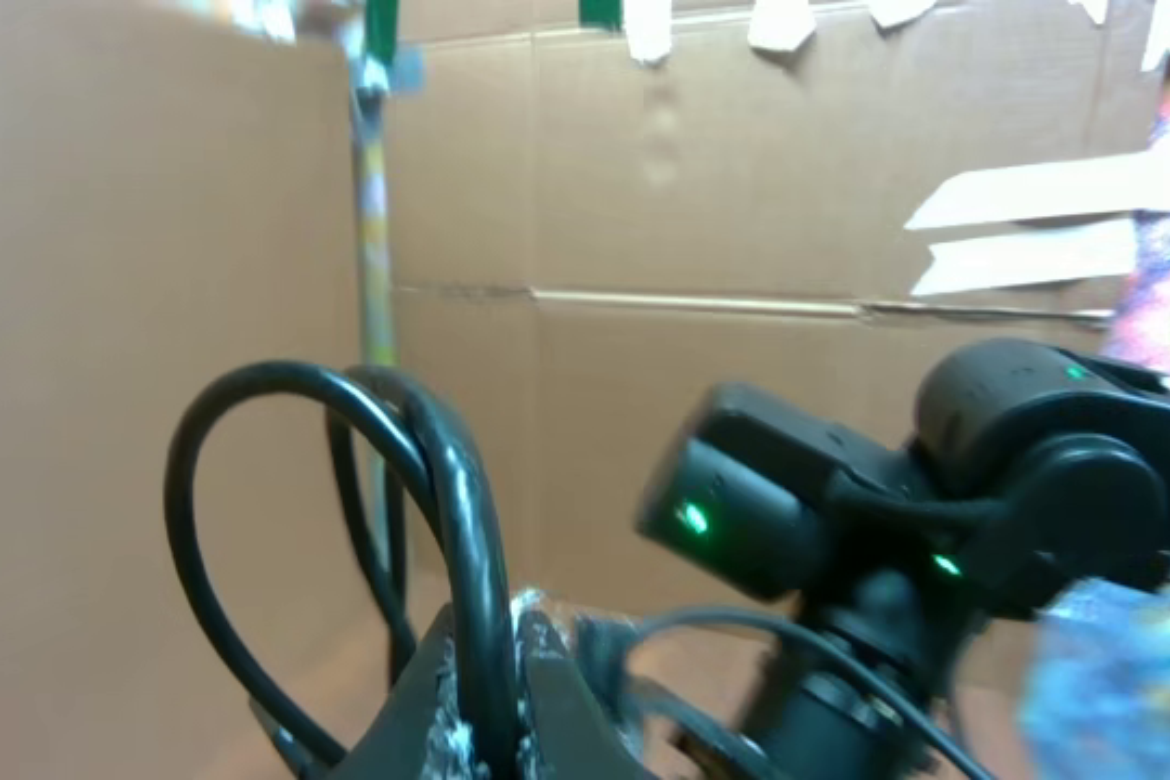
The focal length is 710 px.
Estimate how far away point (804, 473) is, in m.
0.250
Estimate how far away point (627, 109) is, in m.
0.788
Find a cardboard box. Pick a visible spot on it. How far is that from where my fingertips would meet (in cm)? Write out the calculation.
Where the fingertips would meet: at (500, 640), depth ≈ 9.5 cm
Cardboard box: at (657, 248), depth ≈ 81.7 cm
Ahead = object depth − fingertip depth = 81.7 − 9.5 = 72.2 cm
Right of the fingertips ≈ 17.5 cm
Down from the fingertips ≈ -19.9 cm
Distance = √(ahead² + right² + down²) = √(72.2² + 17.5² + (-19.9)²) = 76.9 cm
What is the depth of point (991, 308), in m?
0.705
